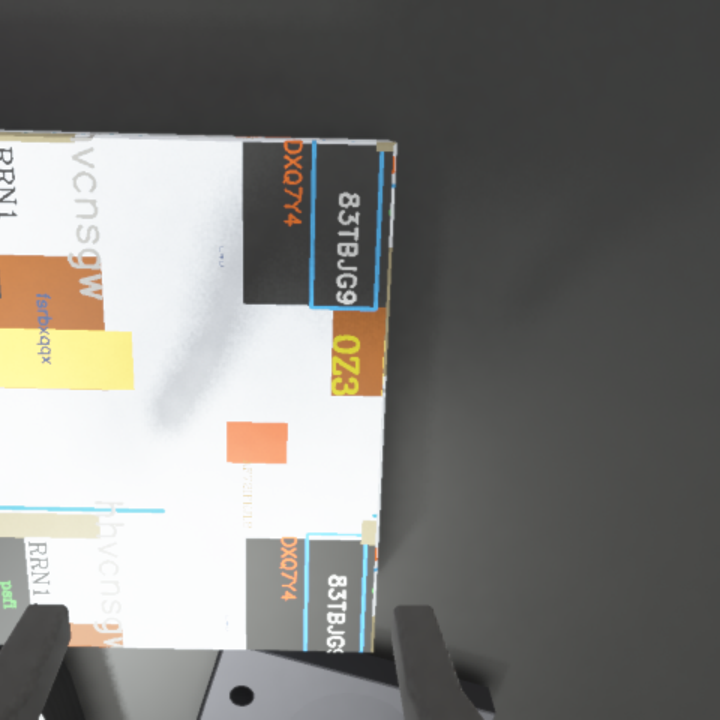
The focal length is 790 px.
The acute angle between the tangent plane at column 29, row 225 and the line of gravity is 90 deg.
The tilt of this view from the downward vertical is 17 deg.
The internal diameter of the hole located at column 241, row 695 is 0.8 centimetres.
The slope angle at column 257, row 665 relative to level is 0 deg.
